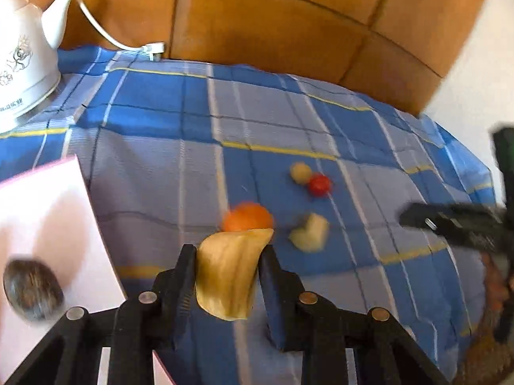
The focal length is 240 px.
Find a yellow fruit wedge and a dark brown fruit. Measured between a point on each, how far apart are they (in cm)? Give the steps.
Yellow fruit wedge: at (227, 262), depth ~ 10.4 cm
Dark brown fruit: at (33, 292), depth ~ 11.3 cm
Difference in the image plane ~ 13.4 cm
Depth difference = 11.3 - 10.4 = 0.9 cm
Total distance = sqrt(difference in the image plane**2 + depth difference**2) = sqrt(13.4**2 + 0.9**2) = 13.4 cm
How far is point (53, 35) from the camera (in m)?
0.207
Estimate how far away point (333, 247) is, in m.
0.228
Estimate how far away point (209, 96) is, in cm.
33.0
